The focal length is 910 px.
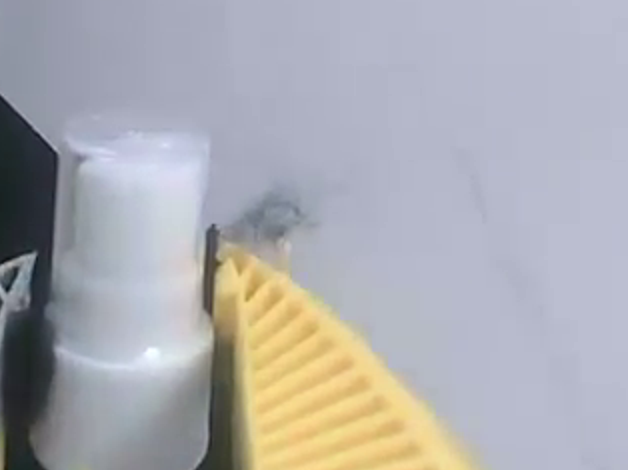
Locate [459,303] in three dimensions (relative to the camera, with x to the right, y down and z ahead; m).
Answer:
(0.125, 0.058, 0.835)

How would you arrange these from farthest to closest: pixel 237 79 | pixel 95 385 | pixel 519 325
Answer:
pixel 237 79
pixel 519 325
pixel 95 385

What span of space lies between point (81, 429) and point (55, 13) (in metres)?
1.16

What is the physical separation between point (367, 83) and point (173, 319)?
842 mm

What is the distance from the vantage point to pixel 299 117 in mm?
961

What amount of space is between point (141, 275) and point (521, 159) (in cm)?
76.8

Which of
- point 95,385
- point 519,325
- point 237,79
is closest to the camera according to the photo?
point 95,385

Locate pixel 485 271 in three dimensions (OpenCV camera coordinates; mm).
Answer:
(147, 30, 835)

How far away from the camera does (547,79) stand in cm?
86.5

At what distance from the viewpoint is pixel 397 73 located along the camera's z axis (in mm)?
931

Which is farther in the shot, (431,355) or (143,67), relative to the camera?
(143,67)

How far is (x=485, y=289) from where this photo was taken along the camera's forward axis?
2.723 ft

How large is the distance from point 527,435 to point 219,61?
51.5 centimetres

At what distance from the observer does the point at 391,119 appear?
3.007 ft

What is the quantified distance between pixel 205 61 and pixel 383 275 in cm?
35.0

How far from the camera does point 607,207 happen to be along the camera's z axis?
811 mm

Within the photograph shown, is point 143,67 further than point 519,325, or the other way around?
point 143,67

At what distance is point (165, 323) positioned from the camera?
11.9cm

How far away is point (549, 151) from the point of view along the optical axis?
33.23 inches

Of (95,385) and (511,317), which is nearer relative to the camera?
(95,385)

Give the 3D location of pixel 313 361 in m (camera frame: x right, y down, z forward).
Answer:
(0.000, 0.015, 0.111)

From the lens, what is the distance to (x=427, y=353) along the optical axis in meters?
0.83

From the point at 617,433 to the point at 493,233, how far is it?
0.611 ft
